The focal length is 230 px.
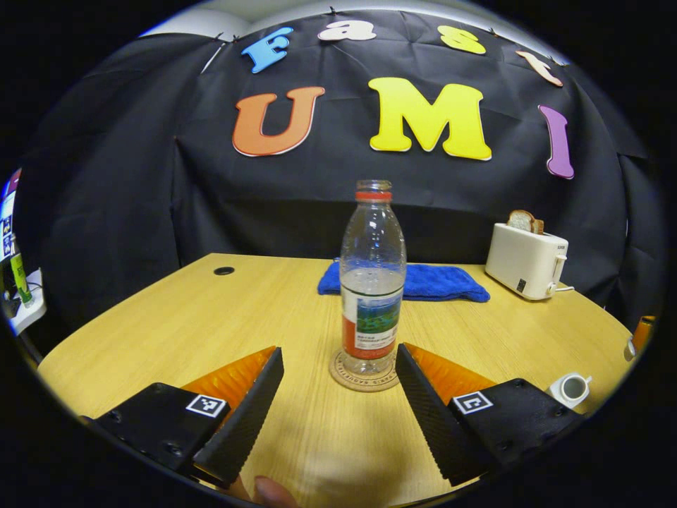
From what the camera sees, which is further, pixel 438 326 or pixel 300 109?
pixel 300 109

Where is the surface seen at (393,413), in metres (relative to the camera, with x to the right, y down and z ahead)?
(0.050, 0.168, 0.155)

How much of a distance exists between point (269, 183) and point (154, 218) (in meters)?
0.441

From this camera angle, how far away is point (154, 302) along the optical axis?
1.054ft

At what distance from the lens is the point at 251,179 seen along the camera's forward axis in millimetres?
575

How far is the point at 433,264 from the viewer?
58.4cm

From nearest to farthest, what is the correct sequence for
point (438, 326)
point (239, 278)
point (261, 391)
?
point (261, 391) → point (438, 326) → point (239, 278)

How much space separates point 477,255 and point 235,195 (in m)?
0.740

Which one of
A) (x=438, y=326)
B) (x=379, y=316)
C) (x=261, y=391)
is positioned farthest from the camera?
(x=438, y=326)

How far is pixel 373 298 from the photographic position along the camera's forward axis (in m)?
0.175

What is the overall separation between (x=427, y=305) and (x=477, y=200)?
1.227 feet

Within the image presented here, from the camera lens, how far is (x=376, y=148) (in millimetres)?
511

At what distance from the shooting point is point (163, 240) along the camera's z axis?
0.611 metres

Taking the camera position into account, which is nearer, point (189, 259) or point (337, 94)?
point (337, 94)

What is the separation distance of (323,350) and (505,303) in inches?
14.51

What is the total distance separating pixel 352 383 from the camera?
195 millimetres

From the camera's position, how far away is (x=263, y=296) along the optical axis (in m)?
0.389

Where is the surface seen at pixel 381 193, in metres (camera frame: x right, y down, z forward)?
(0.033, -0.054, 0.169)

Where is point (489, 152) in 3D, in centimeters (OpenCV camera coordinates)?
(42.4, -33.2, 47.2)

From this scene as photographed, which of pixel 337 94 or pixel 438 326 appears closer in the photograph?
pixel 438 326

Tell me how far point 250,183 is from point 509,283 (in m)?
0.729

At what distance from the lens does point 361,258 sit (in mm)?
172

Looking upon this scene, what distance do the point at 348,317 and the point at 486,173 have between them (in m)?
0.593
